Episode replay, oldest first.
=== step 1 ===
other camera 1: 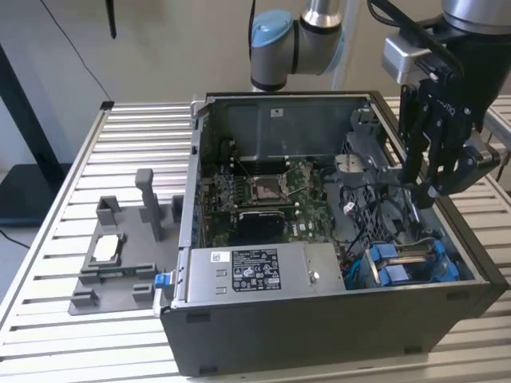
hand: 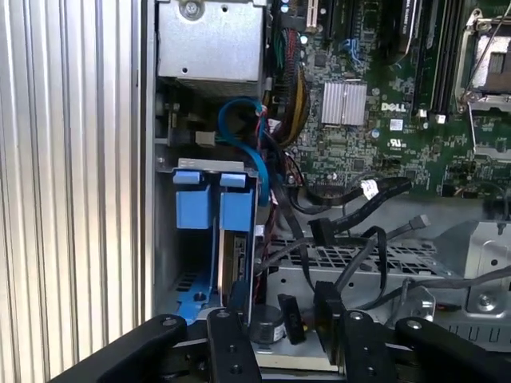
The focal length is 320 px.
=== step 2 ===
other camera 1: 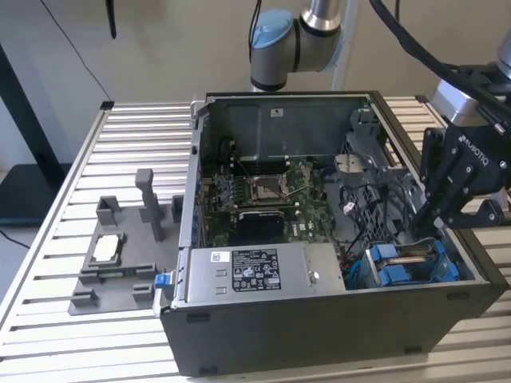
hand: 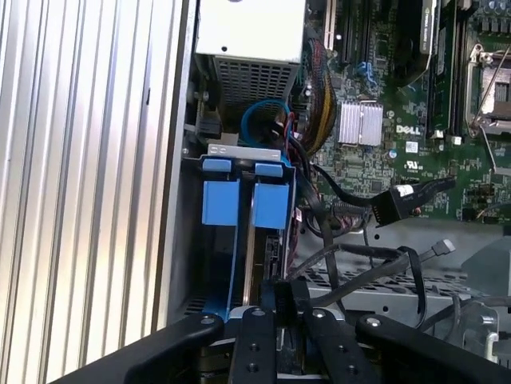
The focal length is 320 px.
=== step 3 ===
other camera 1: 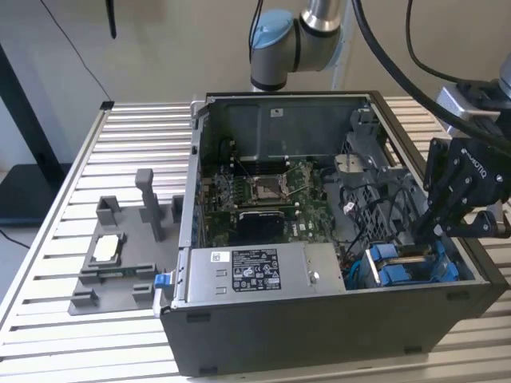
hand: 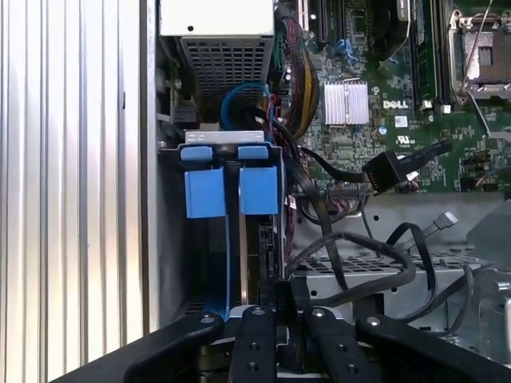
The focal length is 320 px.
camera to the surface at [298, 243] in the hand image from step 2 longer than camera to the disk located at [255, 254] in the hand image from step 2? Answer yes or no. Yes
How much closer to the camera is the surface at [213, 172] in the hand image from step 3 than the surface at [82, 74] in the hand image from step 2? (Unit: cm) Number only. 17.1
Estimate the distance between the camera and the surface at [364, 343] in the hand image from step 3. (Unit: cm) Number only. 10.2
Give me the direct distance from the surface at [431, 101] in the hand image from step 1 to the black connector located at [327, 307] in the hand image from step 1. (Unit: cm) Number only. 25.8
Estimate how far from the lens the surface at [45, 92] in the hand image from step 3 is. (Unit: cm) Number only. 33.1
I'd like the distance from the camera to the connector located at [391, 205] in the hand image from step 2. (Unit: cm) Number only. 13.6
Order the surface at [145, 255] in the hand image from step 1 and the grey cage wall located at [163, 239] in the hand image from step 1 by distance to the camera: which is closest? surface at [145, 255] in the hand image from step 1
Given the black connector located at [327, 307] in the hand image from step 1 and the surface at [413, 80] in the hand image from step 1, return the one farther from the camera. surface at [413, 80] in the hand image from step 1
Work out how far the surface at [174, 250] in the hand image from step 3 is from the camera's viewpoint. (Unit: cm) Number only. 21.5
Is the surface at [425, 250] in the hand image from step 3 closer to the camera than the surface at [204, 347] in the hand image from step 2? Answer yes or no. No
